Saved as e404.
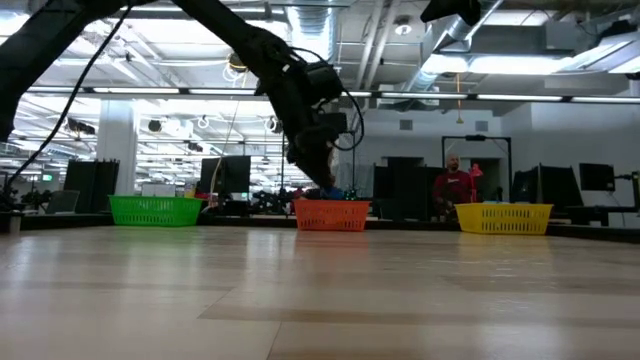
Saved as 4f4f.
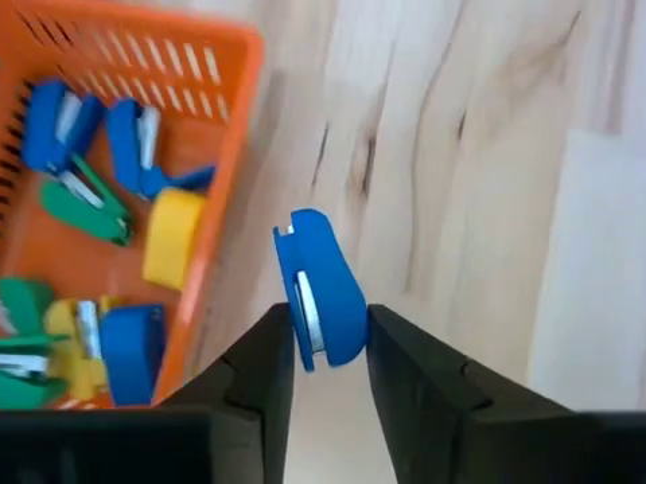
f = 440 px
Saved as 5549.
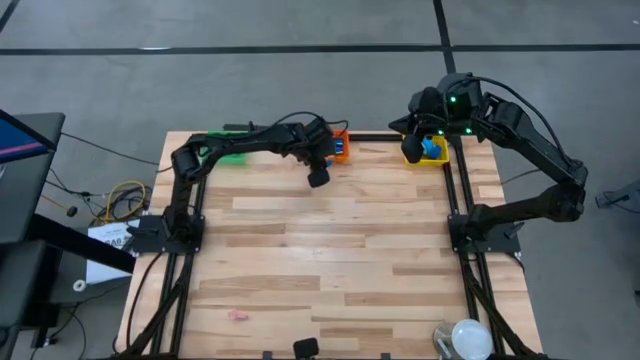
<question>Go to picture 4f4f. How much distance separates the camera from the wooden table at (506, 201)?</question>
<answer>That's 0.189 meters.</answer>
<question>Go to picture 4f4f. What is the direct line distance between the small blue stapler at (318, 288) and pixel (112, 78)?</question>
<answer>My estimate is 0.132 meters.</answer>
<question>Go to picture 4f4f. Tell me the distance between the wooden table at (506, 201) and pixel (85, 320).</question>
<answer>Somewhere around 0.176 meters.</answer>
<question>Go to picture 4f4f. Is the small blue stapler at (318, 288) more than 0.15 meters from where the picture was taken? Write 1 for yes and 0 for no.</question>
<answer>0</answer>
